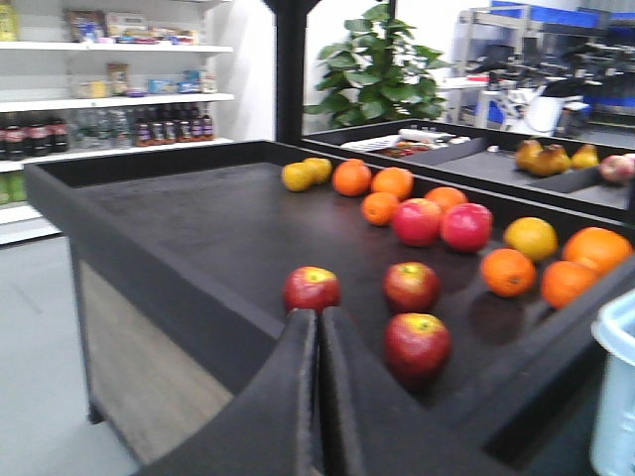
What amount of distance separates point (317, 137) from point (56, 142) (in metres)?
1.80

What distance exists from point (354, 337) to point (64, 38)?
327.9 cm

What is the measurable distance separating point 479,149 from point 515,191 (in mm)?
753

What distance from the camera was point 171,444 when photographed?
958 mm

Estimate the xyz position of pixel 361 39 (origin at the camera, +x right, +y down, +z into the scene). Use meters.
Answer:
(0.277, -1.109, 2.958)

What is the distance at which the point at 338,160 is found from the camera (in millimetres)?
1376

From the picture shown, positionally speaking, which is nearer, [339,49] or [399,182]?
[399,182]

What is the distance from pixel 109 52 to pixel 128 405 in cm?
254.3

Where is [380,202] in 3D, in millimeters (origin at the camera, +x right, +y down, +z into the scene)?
(136, -42, 1022)

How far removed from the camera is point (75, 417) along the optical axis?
141.5 centimetres

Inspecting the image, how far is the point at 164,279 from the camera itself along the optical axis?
673mm

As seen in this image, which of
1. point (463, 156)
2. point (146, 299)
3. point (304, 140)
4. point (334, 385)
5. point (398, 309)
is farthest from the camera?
point (463, 156)

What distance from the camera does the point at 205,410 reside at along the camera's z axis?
0.81 metres

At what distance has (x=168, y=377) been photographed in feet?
2.98

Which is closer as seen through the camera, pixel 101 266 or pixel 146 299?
pixel 146 299

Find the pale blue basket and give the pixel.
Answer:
[615, 396]

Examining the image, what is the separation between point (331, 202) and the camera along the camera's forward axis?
1206 mm

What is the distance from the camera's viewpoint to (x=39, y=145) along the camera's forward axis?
2700 millimetres
